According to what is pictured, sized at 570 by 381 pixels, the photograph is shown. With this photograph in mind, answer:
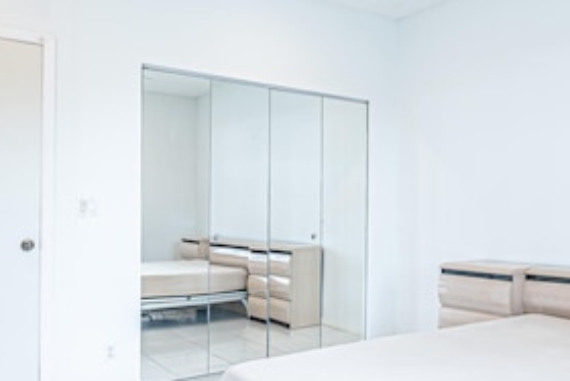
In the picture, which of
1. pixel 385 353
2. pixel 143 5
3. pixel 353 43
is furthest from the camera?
pixel 353 43

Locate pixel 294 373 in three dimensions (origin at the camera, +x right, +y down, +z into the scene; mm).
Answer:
(51, 746, 2385)

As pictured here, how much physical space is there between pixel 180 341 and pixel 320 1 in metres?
2.92

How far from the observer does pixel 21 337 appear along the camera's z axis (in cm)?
378

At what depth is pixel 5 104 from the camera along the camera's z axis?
3786mm

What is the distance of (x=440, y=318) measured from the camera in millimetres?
4225

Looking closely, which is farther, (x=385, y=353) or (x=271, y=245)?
(x=271, y=245)

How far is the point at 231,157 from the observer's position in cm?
458

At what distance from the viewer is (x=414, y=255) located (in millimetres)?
5095

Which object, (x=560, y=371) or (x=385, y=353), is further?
(x=385, y=353)

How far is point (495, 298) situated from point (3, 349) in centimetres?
305

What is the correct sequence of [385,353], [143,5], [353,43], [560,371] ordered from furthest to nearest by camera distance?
[353,43], [143,5], [385,353], [560,371]

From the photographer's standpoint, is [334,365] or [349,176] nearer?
[334,365]

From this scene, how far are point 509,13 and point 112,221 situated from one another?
10.6 ft

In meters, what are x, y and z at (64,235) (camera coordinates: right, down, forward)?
(-1.31, 0.28, 3.91)

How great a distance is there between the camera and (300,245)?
16.4ft

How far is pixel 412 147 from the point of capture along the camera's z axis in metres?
5.19

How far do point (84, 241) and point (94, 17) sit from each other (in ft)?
4.68

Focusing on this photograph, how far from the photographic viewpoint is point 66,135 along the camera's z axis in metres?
3.94

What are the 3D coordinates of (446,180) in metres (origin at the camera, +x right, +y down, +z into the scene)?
(1.39, -0.09, 4.79)

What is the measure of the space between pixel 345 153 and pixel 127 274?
211cm

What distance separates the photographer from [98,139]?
404 cm

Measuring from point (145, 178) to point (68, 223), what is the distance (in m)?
0.58
